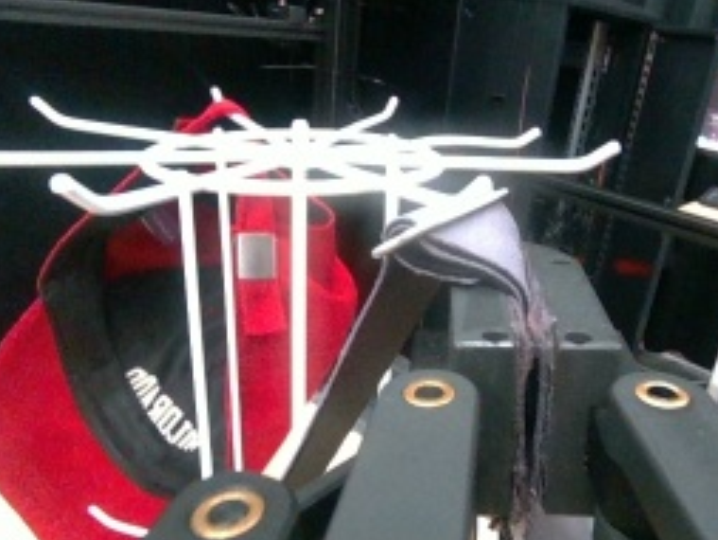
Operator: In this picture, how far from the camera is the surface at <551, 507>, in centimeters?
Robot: 8.0 centimeters
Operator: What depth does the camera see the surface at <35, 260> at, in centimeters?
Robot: 137.7 centimeters
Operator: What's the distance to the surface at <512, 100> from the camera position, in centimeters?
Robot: 151.3 centimeters
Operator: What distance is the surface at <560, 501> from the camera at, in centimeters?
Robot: 8.0 centimeters
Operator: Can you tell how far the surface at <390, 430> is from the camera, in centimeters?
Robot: 6.6 centimeters
